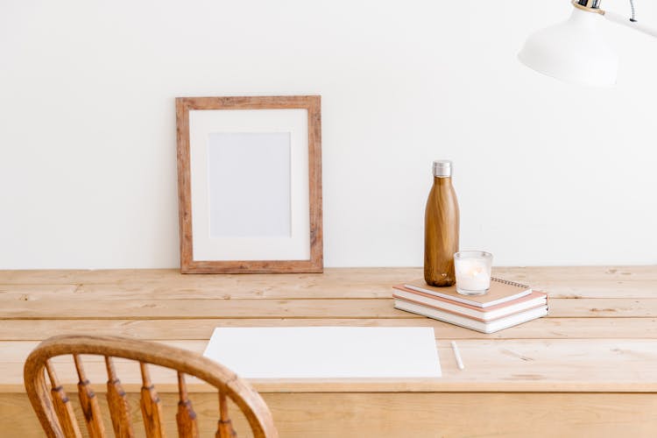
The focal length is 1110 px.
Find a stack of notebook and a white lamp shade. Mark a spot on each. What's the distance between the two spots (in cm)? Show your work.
Stack of notebook: pixel (473, 307), depth: about 208.5 cm
White lamp shade: pixel (573, 52), depth: about 206.2 cm
Offset in the image plane: about 50.9 cm
Depth offset = 208.5 - 206.2 = 2.3 cm
Distance = sqrt(offset in the image plane^2 + depth offset^2) = sqrt(50.9^2 + 2.3^2) = 51.0 cm
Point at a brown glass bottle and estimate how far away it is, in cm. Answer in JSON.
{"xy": [441, 228], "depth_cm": 225.8}
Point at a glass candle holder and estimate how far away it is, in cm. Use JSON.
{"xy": [472, 271], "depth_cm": 215.5}
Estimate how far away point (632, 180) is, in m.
2.51
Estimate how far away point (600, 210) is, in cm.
252.6
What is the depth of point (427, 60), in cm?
247.0
